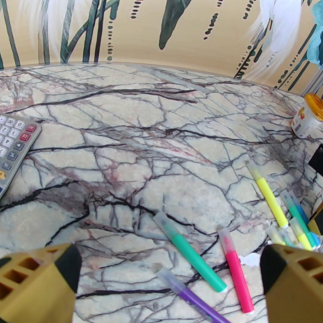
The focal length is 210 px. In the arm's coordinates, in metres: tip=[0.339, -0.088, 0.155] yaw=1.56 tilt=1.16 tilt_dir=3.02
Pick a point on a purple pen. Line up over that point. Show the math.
Purple pen: pixel (193, 299)
Where the gripper would land: (128, 277)
Offset right in the image ≈ 0.070 m
Offset up in the image ≈ -0.029 m
Image right, in the arm's axes = (cos(yaw), sin(yaw)) = (cos(1.56), sin(1.56)) = (0.011, 1.000)
Image up, in the arm's axes = (-sin(yaw), cos(yaw)) = (-1.000, 0.011)
Move = offset right · image right + offset up · image up = 0.070 · (0.011, 1.000) + (-0.029) · (-1.000, 0.011) = (0.030, 0.070) m
New position = tip + move = (0.339, -0.088) + (0.030, 0.070) = (0.369, -0.018) m
Length of the move = √(0.030² + 0.070²) = 0.076 m
Lined up to begin with (within 0.02 m)? 0.076 ≥ 0.02, so no
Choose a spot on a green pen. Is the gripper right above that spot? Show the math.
Green pen: pixel (193, 256)
Where the gripper would land: (128, 277)
Offset right in the image ≈ 0.074 m
Offset up in the image ≈ 0.026 m
Image right, in the arm's axes = (cos(yaw), sin(yaw)) = (cos(1.56), sin(1.56)) = (0.011, 1.000)
Image up, in the arm's axes = (-sin(yaw), cos(yaw)) = (-1.000, 0.011)
Move = offset right · image right + offset up · image up = 0.074 · (0.011, 1.000) + 0.026 · (-1.000, 0.011) = (-0.025, 0.074) m
New position = tip + move = (0.339, -0.088) + (-0.025, 0.074) = (0.314, -0.014) m
Length of the move = √((-0.025)² + 0.074²) = 0.078 m
Lined up (within 0.02 m)? 0.078 ≥ 0.02, so no
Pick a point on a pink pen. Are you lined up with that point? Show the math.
Pink pen: pixel (237, 274)
Where the gripper would land: (128, 277)
Offset right in the image ≈ 0.134 m
Offset up in the image ≈ -0.002 m
Image right, in the arm's axes = (cos(yaw), sin(yaw)) = (cos(1.56), sin(1.56)) = (0.011, 1.000)
Image up, in the arm's axes = (-sin(yaw), cos(yaw)) = (-1.000, 0.011)
Move = offset right · image right + offset up · image up = 0.134 · (0.011, 1.000) + (-0.002) · (-1.000, 0.011) = (0.003, 0.134) m
New position = tip + move = (0.339, -0.088) + (0.003, 0.134) = (0.342, 0.046) m
Length of the move = √(0.003² + 0.134²) = 0.134 m
Lined up (within 0.02 m)? 0.134 ≥ 0.02, so no
